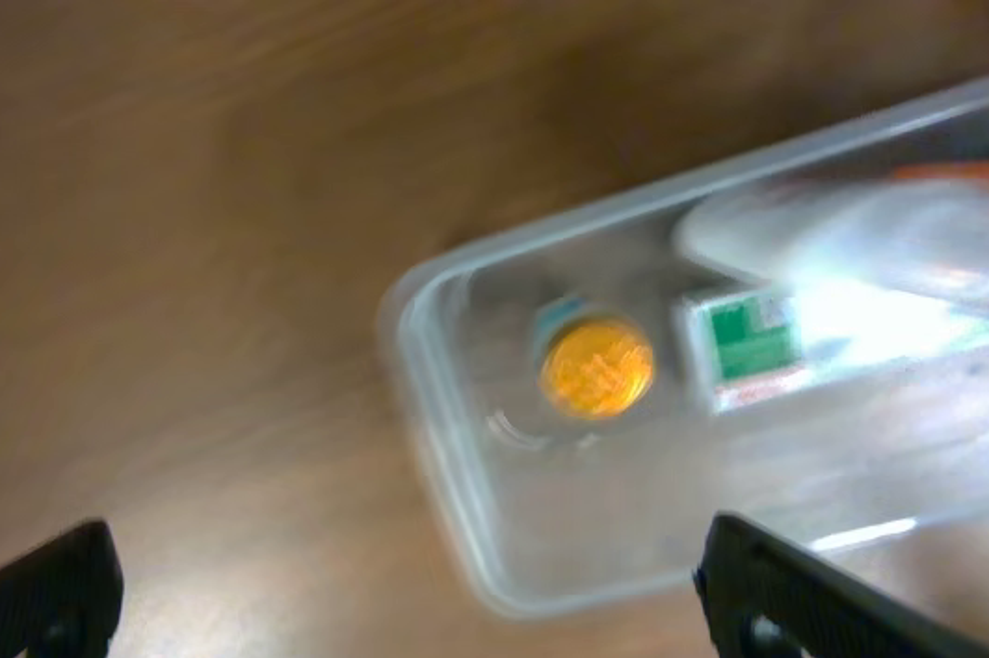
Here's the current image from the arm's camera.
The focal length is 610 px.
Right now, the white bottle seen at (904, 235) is 156 mm from the gripper tips.
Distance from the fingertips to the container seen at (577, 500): 238 mm.
